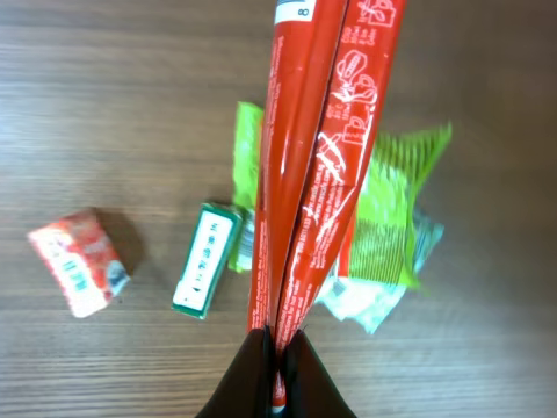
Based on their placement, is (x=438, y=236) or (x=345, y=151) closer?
(x=345, y=151)

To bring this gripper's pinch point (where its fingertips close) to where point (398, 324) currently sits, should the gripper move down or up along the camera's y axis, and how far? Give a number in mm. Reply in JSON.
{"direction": "down", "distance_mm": 79}

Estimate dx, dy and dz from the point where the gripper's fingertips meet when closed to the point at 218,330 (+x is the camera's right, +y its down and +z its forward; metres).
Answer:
(-0.055, 0.078, 0.256)

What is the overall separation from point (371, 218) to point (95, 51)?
24.9 centimetres

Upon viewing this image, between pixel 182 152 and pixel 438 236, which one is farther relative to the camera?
pixel 438 236

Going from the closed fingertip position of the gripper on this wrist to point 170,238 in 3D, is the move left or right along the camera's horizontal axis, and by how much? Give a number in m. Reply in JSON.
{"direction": "left", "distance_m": 0.094}

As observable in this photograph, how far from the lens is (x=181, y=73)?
11.91 inches

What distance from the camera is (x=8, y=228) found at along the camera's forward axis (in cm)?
31.2

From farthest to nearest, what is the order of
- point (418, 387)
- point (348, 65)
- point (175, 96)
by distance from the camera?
point (418, 387)
point (175, 96)
point (348, 65)

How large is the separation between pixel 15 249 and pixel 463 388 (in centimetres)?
45.3

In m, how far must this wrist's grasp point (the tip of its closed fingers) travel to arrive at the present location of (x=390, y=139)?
0.215

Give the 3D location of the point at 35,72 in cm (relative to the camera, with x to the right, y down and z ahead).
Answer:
(-19.0, -10.6, 29.1)

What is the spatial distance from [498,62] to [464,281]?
205 mm

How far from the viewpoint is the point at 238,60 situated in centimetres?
30.5

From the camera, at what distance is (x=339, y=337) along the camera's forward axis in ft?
1.201

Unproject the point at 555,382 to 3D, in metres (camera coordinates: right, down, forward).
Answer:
(0.301, 0.189, 0.406)

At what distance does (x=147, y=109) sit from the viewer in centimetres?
30.5

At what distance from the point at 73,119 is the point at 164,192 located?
0.091 meters

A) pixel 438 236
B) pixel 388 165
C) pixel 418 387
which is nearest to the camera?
pixel 388 165

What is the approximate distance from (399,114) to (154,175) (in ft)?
0.713

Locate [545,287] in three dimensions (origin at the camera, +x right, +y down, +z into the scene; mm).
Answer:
(273, 80, 380)

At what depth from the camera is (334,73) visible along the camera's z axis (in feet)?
0.270

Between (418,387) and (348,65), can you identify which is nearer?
(348,65)

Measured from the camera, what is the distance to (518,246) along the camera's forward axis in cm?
36.7

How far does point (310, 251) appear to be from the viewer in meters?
0.086

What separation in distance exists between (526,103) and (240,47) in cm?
26.0

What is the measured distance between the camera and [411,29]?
1.032 ft
